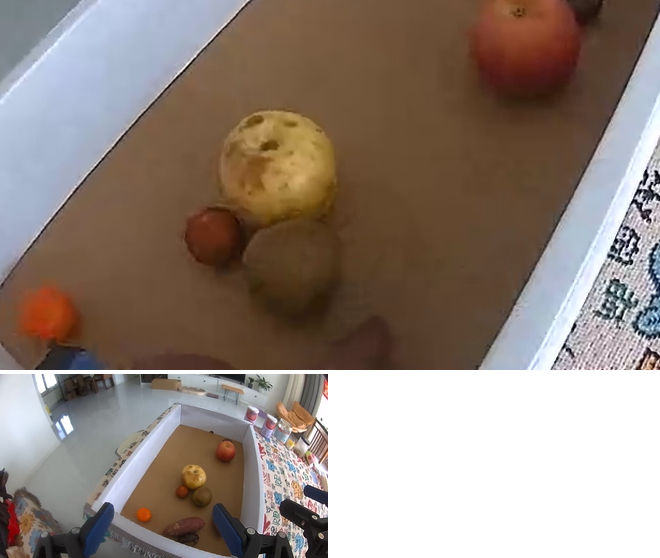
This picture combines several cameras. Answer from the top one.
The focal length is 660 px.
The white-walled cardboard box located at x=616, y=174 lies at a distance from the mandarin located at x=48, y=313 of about 29.2 centimetres.
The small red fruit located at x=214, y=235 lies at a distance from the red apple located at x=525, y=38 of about 20.1 centimetres.
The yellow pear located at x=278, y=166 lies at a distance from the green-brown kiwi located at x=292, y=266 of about 4.8 centimetres.
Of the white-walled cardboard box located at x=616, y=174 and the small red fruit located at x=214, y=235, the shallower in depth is the white-walled cardboard box.
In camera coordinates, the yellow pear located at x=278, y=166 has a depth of 31.6 centimetres.
